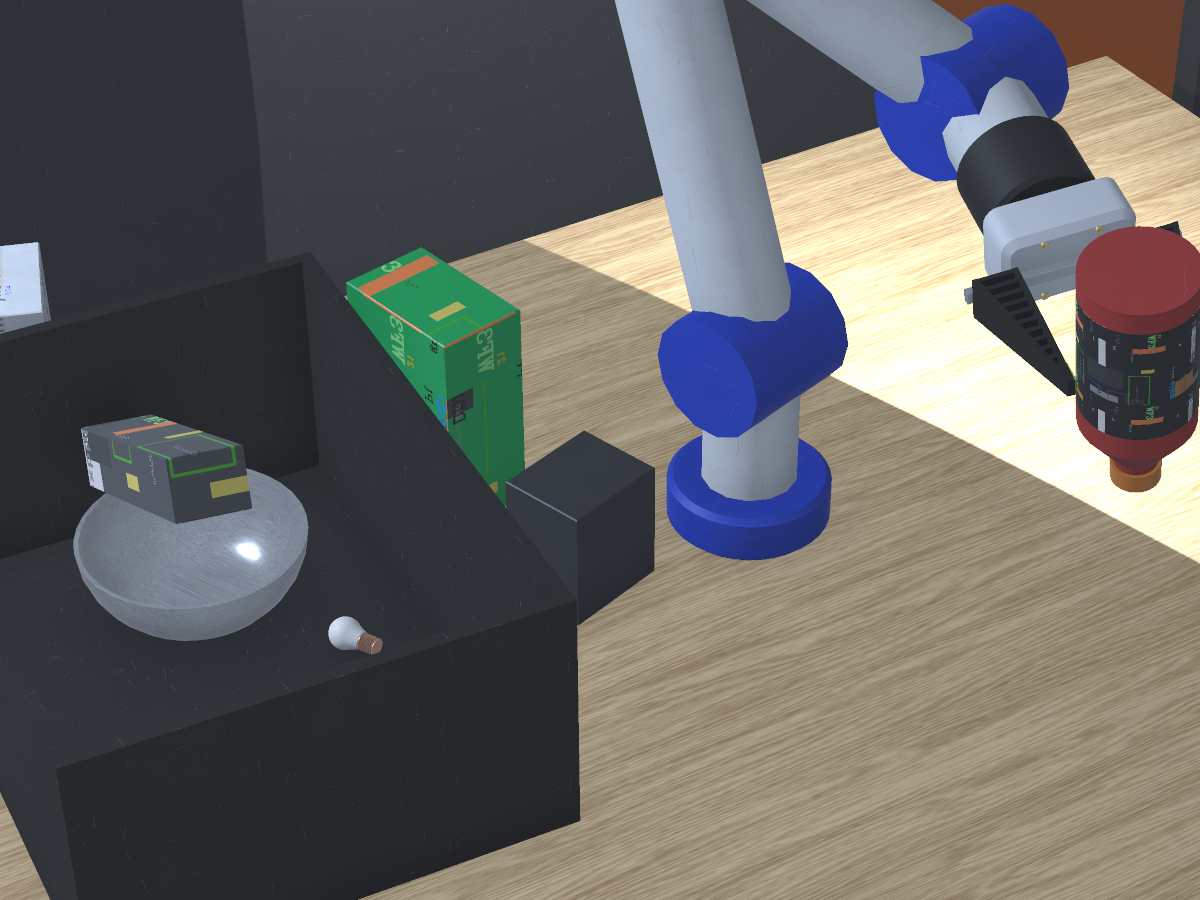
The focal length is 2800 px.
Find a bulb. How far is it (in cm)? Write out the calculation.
Pixel: (353, 636)
Endpoints: (329, 630), (379, 638)
Size in pixels = sqrt((379 - 329)**2 + (638 - 630)**2) = 51 px
True size ~ 3.2 cm
Depth = focal length * true size / size in pixels = 2800 * 3.2 / 51 = 175.7 cm
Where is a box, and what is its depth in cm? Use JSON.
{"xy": [167, 468], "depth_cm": 163.3}
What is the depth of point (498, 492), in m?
1.884
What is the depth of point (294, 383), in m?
1.881
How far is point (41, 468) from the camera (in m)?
1.825
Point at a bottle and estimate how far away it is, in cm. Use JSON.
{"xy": [1137, 349], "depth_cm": 151.6}
